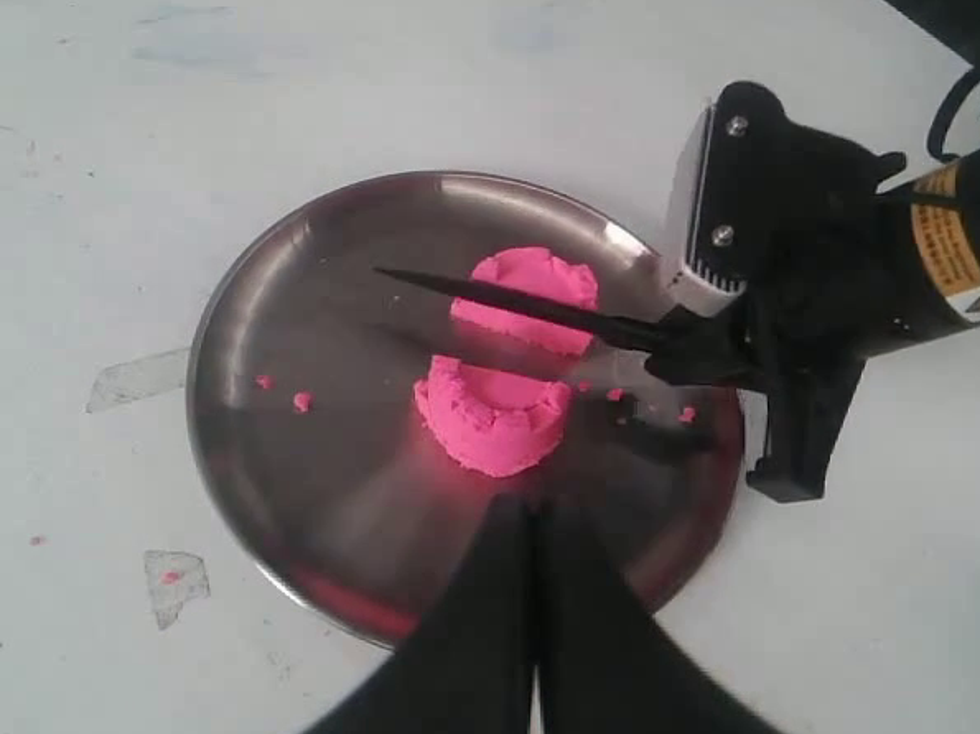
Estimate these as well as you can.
range to the round steel plate near [315, 507] from gripper tips ... 9.6 in
fingertip distance (the slim black knife near [527, 306]) ... 8.8 in
